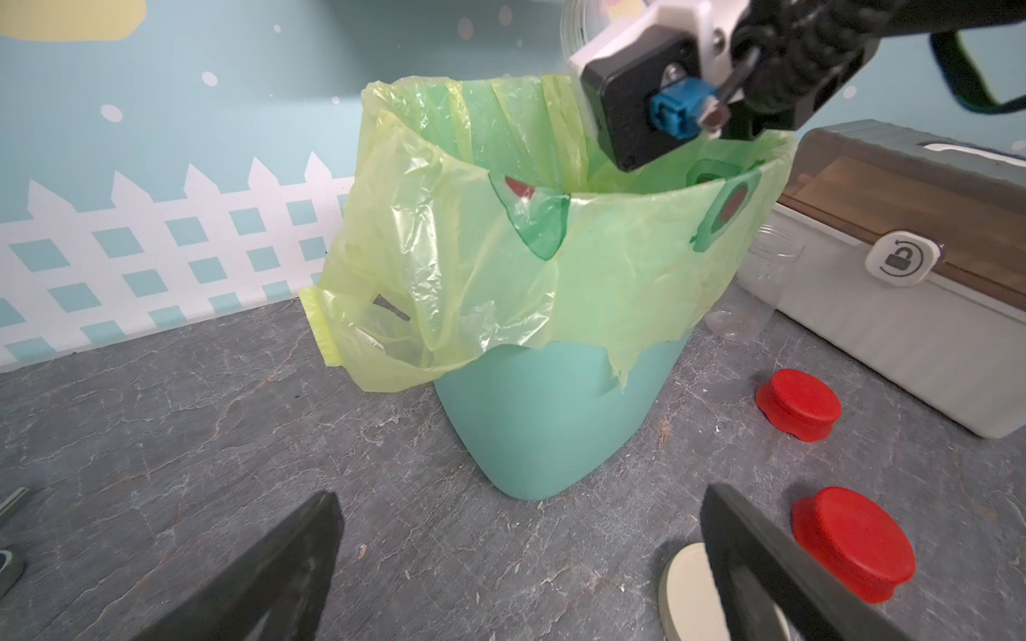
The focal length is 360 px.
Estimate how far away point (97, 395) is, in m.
0.350
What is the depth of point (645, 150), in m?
0.121
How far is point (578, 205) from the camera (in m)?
0.121
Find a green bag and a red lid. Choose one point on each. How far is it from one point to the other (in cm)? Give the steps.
Green bag: pixel (511, 241), depth: about 12.9 cm
Red lid: pixel (846, 530), depth: about 27.3 cm
Offset in the image plane: about 31.1 cm
Depth offset = 27.3 - 12.9 = 14.4 cm
Straight-line distance = sqrt(offset in the image plane^2 + depth offset^2) = sqrt(31.1^2 + 14.4^2) = 34.3 cm
